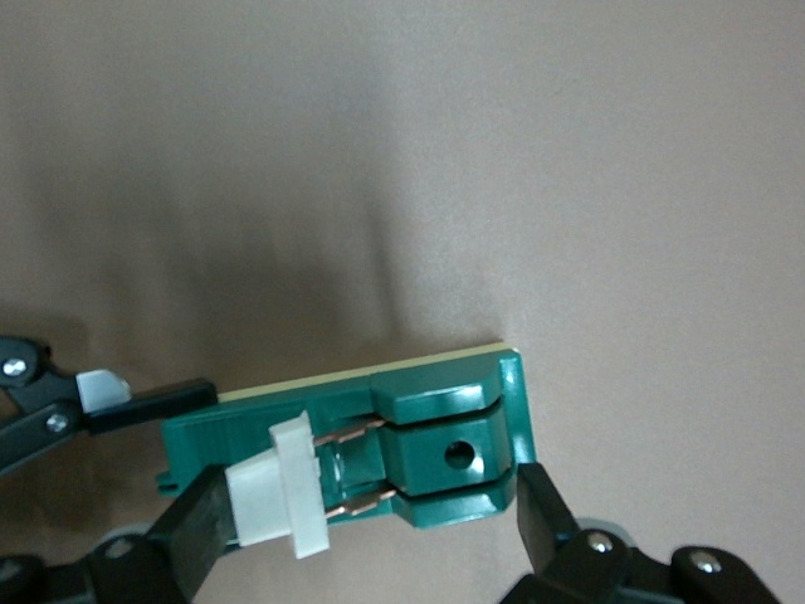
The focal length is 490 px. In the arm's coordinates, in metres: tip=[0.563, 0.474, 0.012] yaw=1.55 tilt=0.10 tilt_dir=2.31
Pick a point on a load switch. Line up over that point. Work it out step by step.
Load switch: pixel (377, 441)
Going straight down, the gripper lands at: (373, 481)
Offset right in the image ~ 0.002 m
Offset up in the image ~ 0.017 m
Image right, in the arm's axes = (cos(yaw), sin(yaw)) = (cos(1.55), sin(1.55)) = (0.021, 1.000)
Image up, in the arm's axes = (-sin(yaw), cos(yaw)) = (-1.000, 0.021)
Move = offset right * image right + offset up * image up = 0.002 * (0.021, 1.000) + 0.017 * (-1.000, 0.021) = (-0.017, 0.002) m
Goal = tip + move = (0.563, 0.474) + (-0.017, 0.002) = (0.546, 0.476) m
Distance to move = sqrt((-0.017)**2 + 0.002**2) = 0.017 m
Already lined up (within 0.02 m)? 0.017 < 0.02, so yes
